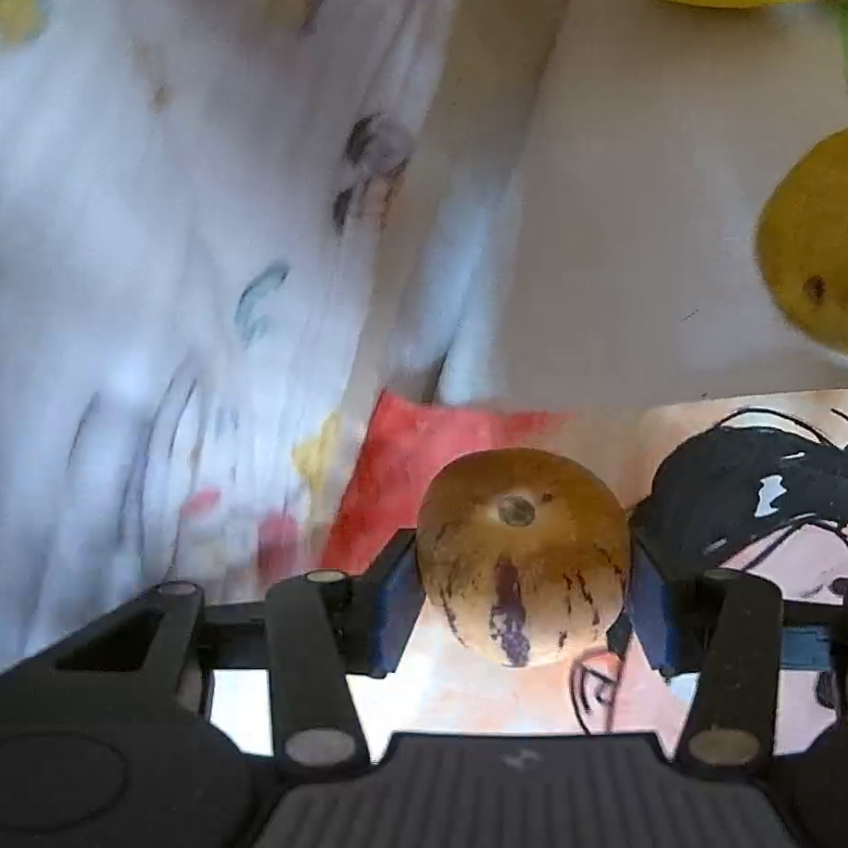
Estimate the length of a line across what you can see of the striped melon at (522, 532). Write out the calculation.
True span ≈ 4.8 cm
Edge pixels: (522, 449), (522, 666)
Span in the image = 666 − 449 = 217 px
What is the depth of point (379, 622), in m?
0.11
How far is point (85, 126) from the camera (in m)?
0.11
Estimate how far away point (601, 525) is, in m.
0.14
